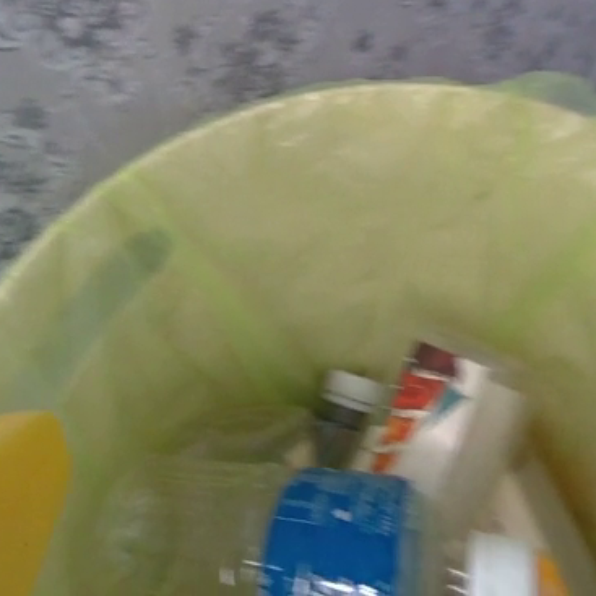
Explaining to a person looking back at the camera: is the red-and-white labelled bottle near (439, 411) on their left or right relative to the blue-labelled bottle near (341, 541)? left
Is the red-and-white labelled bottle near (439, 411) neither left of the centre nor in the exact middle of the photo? yes
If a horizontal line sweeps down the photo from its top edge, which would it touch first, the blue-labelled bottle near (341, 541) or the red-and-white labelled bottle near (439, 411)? the red-and-white labelled bottle
